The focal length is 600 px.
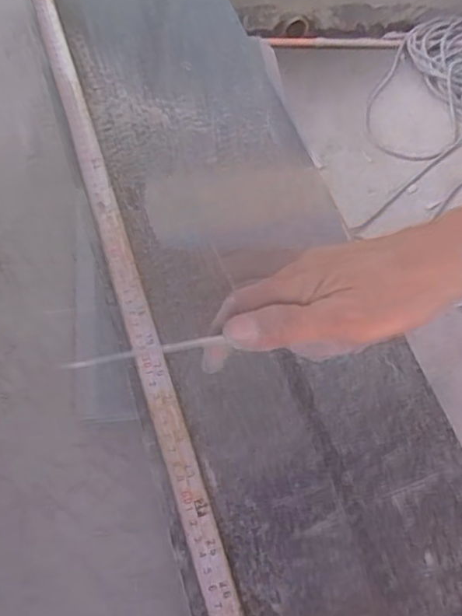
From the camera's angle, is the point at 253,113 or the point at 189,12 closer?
the point at 253,113

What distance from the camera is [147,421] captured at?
1.302ft

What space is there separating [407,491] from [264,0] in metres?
1.94

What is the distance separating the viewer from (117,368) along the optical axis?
1.384ft

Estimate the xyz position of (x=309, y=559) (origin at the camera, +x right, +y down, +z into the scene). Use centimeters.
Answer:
(4.9, 15.7, 36.8)

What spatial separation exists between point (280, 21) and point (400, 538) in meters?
1.99

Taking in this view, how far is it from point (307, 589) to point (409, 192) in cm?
158.7

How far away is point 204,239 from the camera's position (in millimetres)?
488

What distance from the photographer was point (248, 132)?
0.57 metres

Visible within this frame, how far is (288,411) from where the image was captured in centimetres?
42.0

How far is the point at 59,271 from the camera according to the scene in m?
0.48

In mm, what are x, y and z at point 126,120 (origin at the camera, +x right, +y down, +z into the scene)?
(-95, -170, 549)

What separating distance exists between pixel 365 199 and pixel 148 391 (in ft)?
4.74

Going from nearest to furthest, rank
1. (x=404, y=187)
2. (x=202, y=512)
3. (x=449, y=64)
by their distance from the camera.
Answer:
1. (x=202, y=512)
2. (x=404, y=187)
3. (x=449, y=64)

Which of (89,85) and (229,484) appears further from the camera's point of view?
(89,85)

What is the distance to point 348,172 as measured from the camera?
1.80 m

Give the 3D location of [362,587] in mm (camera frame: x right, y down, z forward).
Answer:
(81, 173, 363)

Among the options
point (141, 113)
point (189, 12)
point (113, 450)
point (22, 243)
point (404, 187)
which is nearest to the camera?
point (113, 450)

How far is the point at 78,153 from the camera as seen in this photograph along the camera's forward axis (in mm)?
522

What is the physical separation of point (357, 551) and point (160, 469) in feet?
0.45

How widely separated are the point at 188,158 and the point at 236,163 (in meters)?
0.04

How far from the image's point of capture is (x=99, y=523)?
393mm
